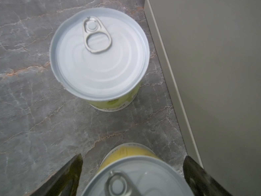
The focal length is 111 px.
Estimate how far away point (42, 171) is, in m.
0.12
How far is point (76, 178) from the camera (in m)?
0.09
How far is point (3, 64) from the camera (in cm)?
14.1
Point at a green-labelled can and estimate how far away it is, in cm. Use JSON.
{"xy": [100, 55], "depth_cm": 8.7}
